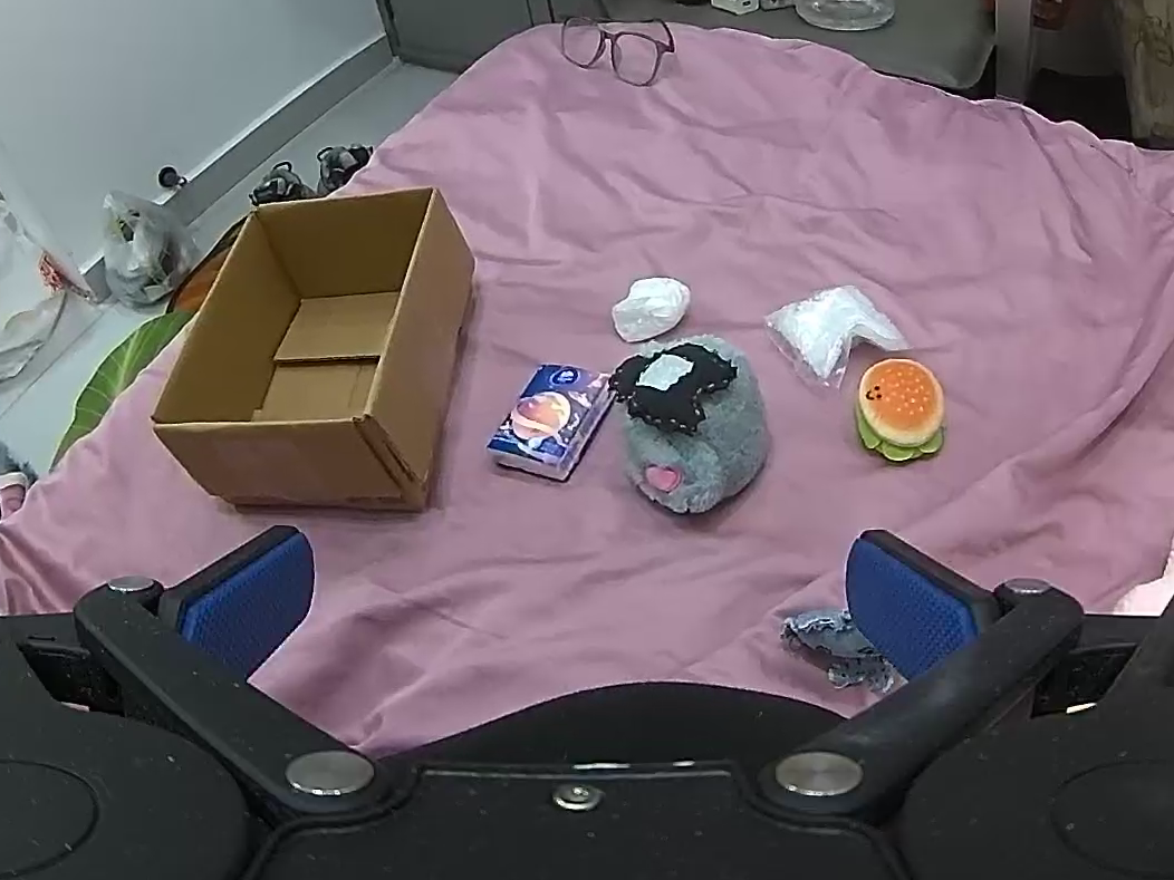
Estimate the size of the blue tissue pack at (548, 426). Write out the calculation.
Real span ≈ 7.4 cm
Edges: (523, 470), (582, 369)
Span in the image = √((582 − 523)² + (470 − 369)²) = 117 px
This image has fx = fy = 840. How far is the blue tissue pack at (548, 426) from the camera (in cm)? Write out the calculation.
Depth = focal length × real span ÷ span in the image = 840 × 7.4 ÷ 117 = 53.1 cm
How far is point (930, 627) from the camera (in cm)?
9.9
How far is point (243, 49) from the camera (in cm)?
159.4
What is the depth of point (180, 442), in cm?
45.7
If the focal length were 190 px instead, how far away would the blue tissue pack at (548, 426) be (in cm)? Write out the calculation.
Depth = focal length × real span ÷ span in the image = 190 × 7.4 ÷ 117 = 12.0 cm
